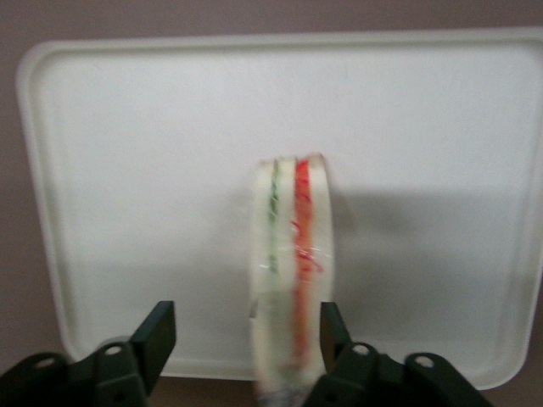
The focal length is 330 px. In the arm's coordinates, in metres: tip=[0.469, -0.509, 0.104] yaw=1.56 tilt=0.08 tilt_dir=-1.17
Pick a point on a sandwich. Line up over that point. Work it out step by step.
Sandwich: at (293, 271)
Where the gripper would land: (256, 288)
Gap right in the picture ≈ 0.022 m
Gap up in the picture ≈ 0.010 m
Picture right, in the arm's axes = (cos(yaw), sin(yaw)) = (cos(1.56), sin(1.56)) = (0.011, 1.000)
Picture up, in the arm's axes = (-sin(yaw), cos(yaw)) = (-1.000, 0.011)
Move = gap right * picture right + gap up * picture up = 0.022 * (0.011, 1.000) + 0.010 * (-1.000, 0.011) = (-0.010, 0.022) m
New position = tip + move = (0.469, -0.509) + (-0.010, 0.022) = (0.459, -0.487) m
Distance to move = sqrt((-0.010)^2 + 0.022^2) = 0.024 m
Already lined up (within 0.02 m)? 0.024 >= 0.02, so no
